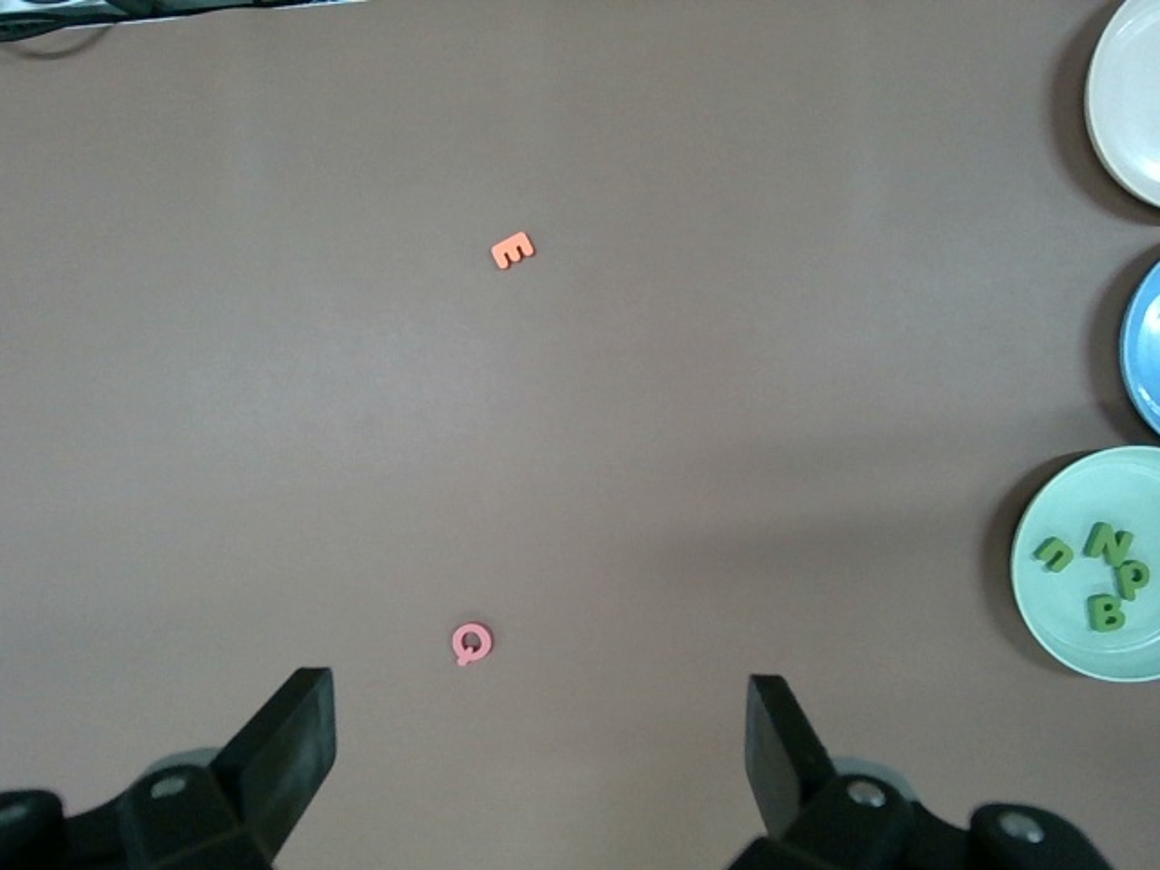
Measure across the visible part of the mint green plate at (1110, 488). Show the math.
Physical size ~ 18.1 cm
Edge pixels: (1085, 457), (1085, 673)
Size in the image = 673 - 457 = 216 px
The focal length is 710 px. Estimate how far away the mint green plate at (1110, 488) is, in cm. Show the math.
Distance from the camera = focal length * physical size / size in the image = 710 * 18.1 / 216 = 59.5 cm
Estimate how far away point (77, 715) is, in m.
0.611
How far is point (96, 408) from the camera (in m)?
0.597
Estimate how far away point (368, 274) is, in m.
0.591
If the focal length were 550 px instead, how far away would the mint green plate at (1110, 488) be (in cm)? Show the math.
Distance from the camera = focal length * physical size / size in the image = 550 * 18.1 / 216 = 46.1 cm
